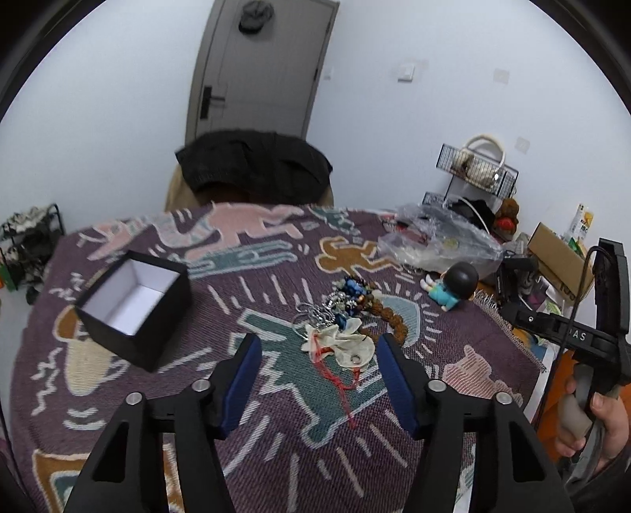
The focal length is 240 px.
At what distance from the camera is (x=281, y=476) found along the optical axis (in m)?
0.150

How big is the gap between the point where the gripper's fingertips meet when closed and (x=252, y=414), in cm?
13.0

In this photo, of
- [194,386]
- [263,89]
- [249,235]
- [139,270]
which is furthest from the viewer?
[263,89]

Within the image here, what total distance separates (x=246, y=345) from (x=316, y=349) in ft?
0.568

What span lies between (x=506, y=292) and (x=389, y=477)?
44.3cm

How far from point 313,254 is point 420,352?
0.248 metres

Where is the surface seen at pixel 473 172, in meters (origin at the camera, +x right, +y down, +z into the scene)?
(0.514, -0.335, 0.628)

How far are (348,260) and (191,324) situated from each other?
0.959 feet

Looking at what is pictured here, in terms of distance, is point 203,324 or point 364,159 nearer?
point 203,324

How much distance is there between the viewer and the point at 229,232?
441mm

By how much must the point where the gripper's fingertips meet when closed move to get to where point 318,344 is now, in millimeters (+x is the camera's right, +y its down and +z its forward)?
(1, 44, 136)

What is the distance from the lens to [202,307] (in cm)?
28.3

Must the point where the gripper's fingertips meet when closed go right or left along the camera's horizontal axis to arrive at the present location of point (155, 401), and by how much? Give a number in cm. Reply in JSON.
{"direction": "left", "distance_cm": 5.8}

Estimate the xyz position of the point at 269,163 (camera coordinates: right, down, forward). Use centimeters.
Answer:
(-14.5, -33.2, 66.1)

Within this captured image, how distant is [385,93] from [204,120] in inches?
43.71

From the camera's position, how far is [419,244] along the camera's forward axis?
0.481 meters

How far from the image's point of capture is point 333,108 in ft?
4.348

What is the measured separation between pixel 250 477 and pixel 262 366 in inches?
4.70

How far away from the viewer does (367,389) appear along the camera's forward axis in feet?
0.791

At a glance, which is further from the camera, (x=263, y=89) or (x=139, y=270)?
(x=263, y=89)

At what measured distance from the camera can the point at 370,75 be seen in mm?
998

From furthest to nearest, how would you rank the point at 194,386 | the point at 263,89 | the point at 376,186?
the point at 263,89
the point at 376,186
the point at 194,386

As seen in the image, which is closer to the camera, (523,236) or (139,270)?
(139,270)

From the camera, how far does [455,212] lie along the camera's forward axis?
0.492 meters

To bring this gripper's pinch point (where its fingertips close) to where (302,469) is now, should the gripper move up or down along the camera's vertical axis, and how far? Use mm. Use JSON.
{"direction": "down", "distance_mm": 133}

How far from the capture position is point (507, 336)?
0.354 metres

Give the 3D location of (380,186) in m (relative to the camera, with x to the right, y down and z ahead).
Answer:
(0.319, -0.450, 1.151)
